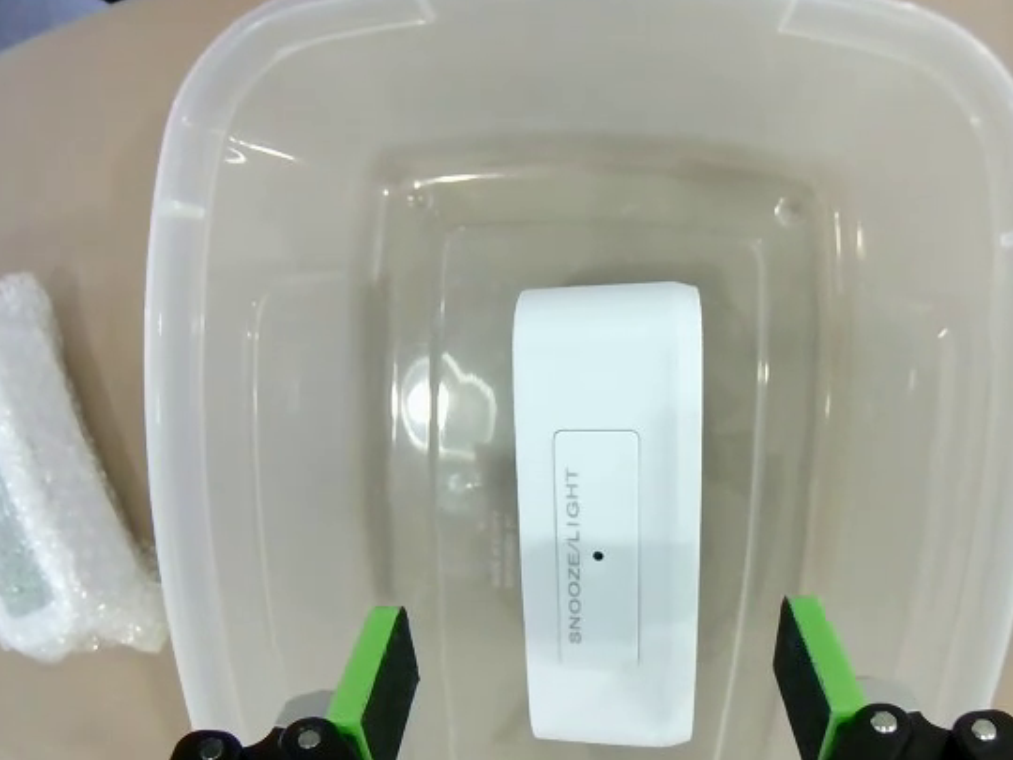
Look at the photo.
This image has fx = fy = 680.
The camera is separated from the label located at 595,462 by 6.7 in.
Edge to edge, the label located at 595,462 spans 0.8 in.
